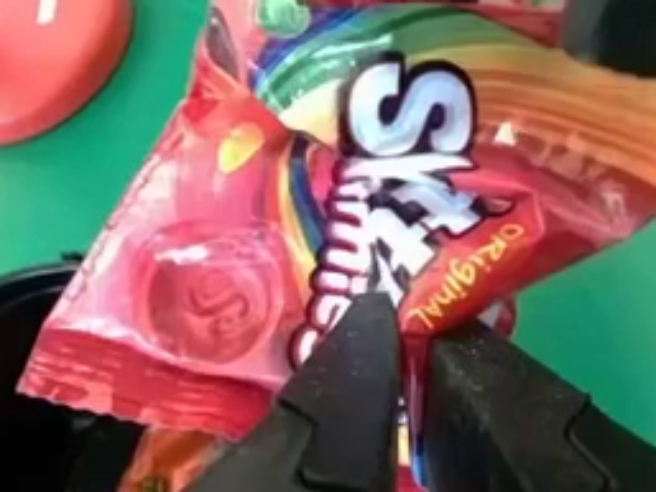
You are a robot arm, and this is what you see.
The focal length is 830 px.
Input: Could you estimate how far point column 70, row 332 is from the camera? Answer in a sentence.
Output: The camera depth at point column 70, row 332 is 11.0 cm.
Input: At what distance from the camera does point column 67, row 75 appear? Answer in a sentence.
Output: Relative to the camera, point column 67, row 75 sits at a depth of 46.8 cm.
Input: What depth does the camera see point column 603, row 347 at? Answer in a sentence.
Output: From the lens, point column 603, row 347 is about 35.0 cm away.
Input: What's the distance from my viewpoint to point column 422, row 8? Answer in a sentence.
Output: The camera sees point column 422, row 8 at a depth of 9.4 cm.
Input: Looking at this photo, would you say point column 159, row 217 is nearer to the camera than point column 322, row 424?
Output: no
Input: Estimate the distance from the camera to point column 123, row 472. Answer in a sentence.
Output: Seen from the camera, point column 123, row 472 lies at a depth of 37.4 cm.
